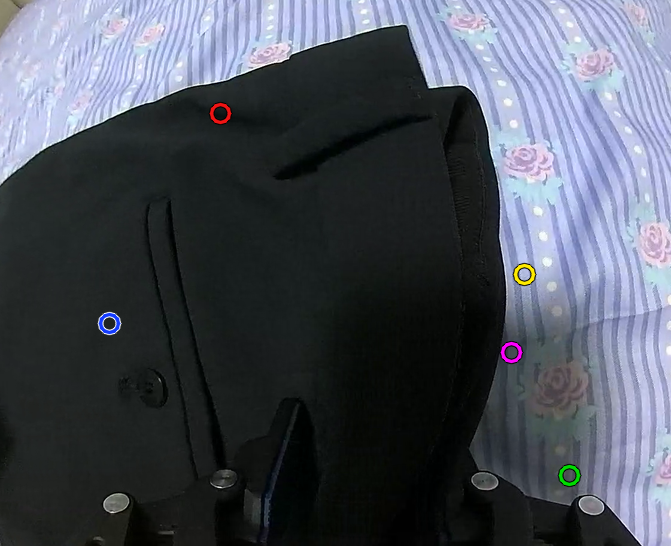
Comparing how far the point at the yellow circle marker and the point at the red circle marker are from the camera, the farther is the point at the red circle marker.
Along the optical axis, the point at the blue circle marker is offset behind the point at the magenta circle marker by 5 cm.
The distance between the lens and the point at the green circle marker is 10 cm.
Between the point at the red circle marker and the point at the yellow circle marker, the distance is 16 cm.
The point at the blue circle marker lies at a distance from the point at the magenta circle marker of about 18 cm.
